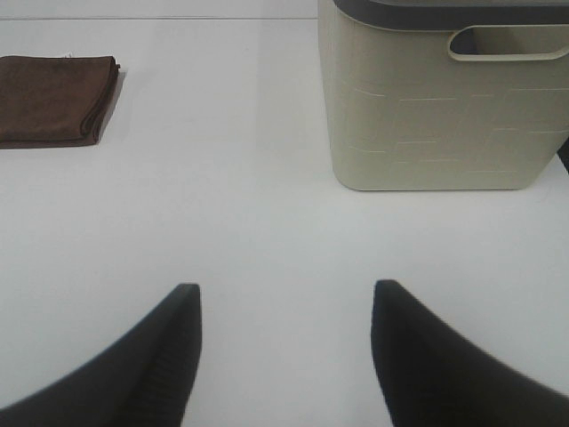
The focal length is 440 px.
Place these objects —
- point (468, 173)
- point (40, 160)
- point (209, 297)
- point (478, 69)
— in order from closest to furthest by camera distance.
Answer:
point (478, 69), point (209, 297), point (468, 173), point (40, 160)

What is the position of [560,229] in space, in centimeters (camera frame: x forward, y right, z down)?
(43.4, 26.6, 3.0)

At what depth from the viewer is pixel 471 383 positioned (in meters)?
0.072

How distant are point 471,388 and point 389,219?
38.2 centimetres

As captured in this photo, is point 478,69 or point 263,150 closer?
point 478,69

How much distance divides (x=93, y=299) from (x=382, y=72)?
1.008ft

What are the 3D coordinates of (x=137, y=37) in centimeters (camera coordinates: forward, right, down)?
(66.5, -21.9, -23.8)

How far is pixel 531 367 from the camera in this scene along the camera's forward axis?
0.349 meters

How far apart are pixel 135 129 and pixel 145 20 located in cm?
25.3

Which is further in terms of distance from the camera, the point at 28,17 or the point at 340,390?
the point at 28,17

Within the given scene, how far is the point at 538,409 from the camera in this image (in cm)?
6.4

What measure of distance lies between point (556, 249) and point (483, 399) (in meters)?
0.418

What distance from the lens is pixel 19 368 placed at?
351 millimetres

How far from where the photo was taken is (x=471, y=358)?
8.1 cm

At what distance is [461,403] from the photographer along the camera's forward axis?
6.9cm

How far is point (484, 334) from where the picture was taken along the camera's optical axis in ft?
1.204

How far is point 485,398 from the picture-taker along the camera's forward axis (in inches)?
2.64

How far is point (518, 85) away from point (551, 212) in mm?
163

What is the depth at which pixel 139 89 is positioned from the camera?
584 mm

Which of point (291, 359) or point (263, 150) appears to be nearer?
point (291, 359)

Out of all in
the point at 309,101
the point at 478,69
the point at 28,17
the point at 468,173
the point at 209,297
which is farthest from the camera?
the point at 28,17

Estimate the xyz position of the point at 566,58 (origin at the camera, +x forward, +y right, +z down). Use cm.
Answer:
(33.0, 20.7, -10.3)

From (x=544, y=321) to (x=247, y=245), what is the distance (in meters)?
0.263
